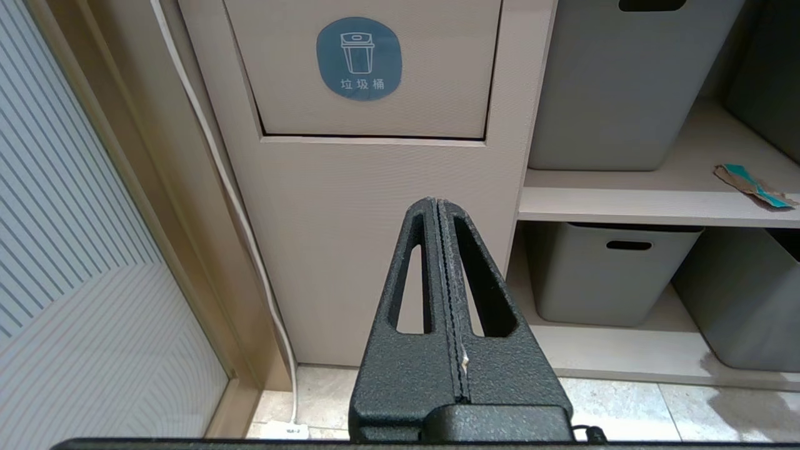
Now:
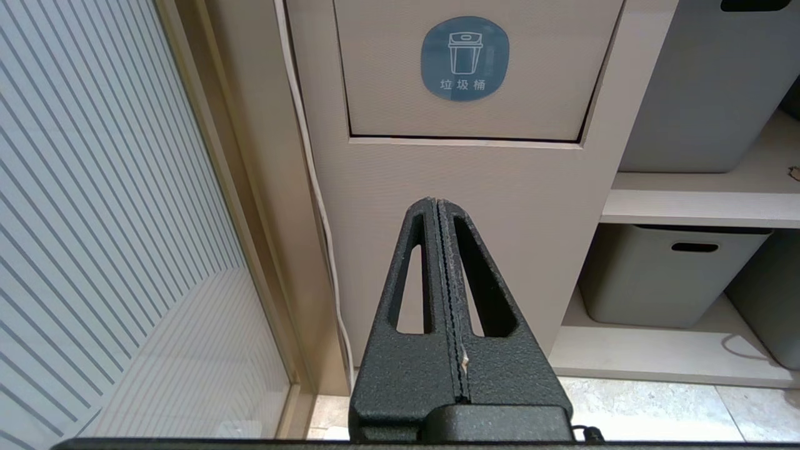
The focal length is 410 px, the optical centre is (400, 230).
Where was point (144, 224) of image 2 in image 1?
[18, 219]
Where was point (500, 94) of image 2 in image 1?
[400, 93]
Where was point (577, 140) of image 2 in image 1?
[483, 138]
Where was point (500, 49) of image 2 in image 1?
[392, 49]
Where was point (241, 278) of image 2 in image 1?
[158, 273]
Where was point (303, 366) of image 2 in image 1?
[244, 362]
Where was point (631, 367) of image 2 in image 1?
[574, 365]
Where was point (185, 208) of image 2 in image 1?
[75, 204]
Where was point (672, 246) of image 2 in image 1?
[607, 244]
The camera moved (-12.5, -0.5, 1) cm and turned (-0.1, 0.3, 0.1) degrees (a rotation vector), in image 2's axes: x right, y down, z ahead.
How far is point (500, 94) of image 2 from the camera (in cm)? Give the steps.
Match in image 1: (400, 93)
Lens distortion: small
With the camera's turn undone = (400, 93) rotated by (0.1, -0.3, -0.1) degrees = (398, 92)
Disparity in x = 398 - 500 = -102 px
Pixels from centre = 398 - 400 = -2 px
Depth = (focal length × move right - pixels from centre × move ahead) / disparity = (410 × (-12.5) - (-2) × 1) / (-102) = (-5125 - (-2)) / (-102) = -5123 / (-102) = 50.2 cm
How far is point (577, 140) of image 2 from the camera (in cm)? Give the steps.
Match in image 1: (483, 138)
Lens distortion: small
With the camera's turn undone = (483, 138) rotated by (0.1, -0.3, -0.1) degrees = (481, 137)
Disparity in x = 481 - 577 = -96 px
Pixels from centre = 481 - 400 = 81 px
Depth = (focal length × move right - pixels from centre × move ahead) / disparity = (410 × (-12.5) - 81 × 1) / (-96) = (-5125 - 81) / (-96) = -5206 / (-96) = 54.2 cm
